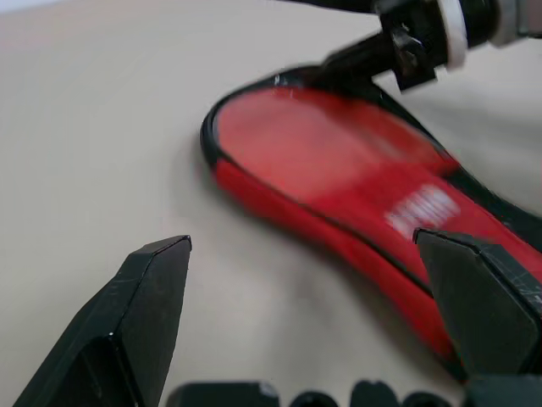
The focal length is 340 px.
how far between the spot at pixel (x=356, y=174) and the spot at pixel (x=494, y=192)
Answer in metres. Around 0.11 metres.
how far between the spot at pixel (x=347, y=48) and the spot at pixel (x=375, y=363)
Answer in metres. Around 0.22 metres.
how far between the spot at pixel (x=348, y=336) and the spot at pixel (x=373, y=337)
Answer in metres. Around 0.01 metres.
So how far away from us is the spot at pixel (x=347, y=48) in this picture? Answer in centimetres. Around 25 centimetres.
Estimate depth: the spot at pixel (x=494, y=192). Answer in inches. Around 9 inches.
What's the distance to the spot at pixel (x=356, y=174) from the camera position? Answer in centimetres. Around 21 centimetres.
